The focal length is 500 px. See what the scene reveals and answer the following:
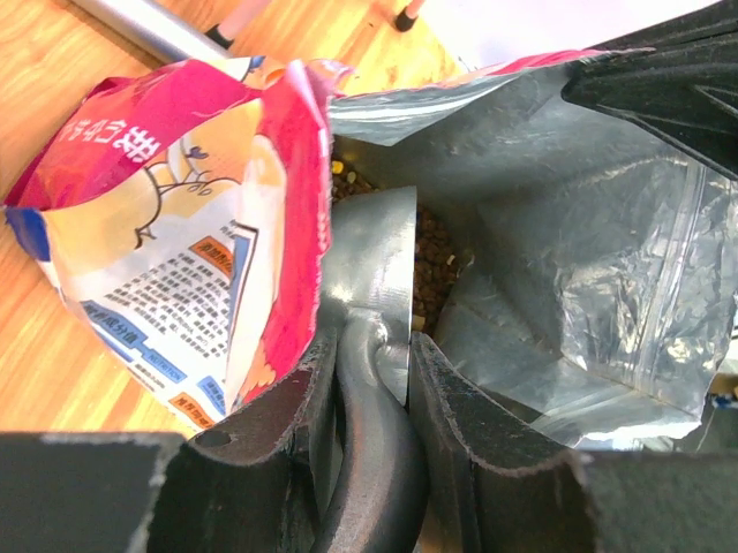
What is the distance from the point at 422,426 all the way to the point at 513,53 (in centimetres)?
64.0

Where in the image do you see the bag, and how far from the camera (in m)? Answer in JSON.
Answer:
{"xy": [171, 230], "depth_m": 0.206}

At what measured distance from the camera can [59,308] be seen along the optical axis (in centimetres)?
32.0

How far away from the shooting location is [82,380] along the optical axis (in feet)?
1.07

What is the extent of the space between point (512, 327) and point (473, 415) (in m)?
0.21

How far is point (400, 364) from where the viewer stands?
0.14 metres

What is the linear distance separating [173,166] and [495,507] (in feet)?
0.58

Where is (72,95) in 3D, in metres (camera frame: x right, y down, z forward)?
(-0.198, -0.121, 0.335)

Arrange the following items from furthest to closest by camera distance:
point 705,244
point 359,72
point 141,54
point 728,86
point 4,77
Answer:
1. point 359,72
2. point 141,54
3. point 4,77
4. point 705,244
5. point 728,86

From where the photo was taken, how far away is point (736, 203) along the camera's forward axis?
0.20 m

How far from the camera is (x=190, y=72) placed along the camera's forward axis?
10.27 inches

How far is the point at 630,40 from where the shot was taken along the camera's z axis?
0.515ft

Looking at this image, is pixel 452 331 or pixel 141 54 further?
pixel 141 54

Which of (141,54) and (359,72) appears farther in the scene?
(359,72)

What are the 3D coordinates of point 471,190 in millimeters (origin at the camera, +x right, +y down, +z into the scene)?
(63, -53, 305)

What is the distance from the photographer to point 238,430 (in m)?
0.08

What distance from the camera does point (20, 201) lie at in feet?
0.95

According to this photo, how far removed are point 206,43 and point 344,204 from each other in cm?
26.4
